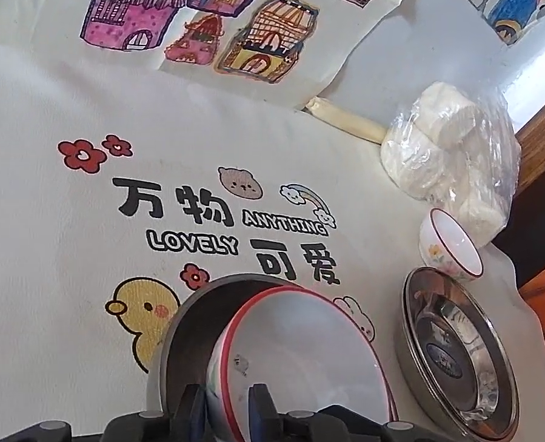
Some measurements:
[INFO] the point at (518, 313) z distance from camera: 550mm.
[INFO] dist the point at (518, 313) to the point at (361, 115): 341mm.
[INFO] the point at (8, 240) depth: 197mm.
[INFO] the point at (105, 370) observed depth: 186mm.
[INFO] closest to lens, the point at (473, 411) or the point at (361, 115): The point at (473, 411).
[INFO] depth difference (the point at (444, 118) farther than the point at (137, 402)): 304mm.
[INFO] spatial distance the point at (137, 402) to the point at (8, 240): 103mm.
